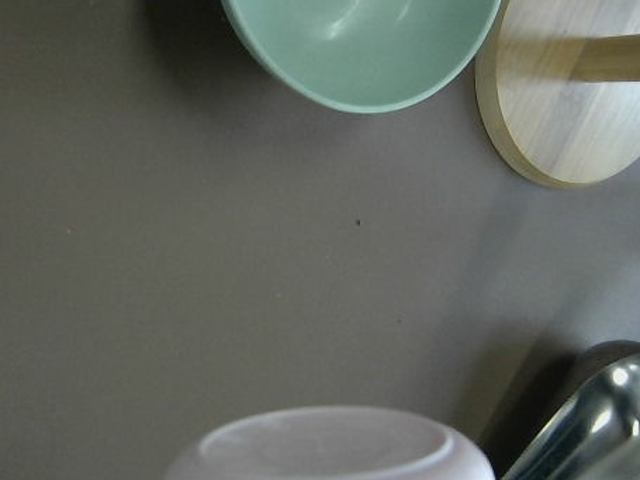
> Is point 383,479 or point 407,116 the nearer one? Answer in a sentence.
Point 383,479 is nearer.
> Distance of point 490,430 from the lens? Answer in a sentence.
The depth is 16.6 in.
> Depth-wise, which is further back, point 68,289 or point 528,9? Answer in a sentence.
It's point 528,9.
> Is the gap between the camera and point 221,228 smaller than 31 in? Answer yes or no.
Yes
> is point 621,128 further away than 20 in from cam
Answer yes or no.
No
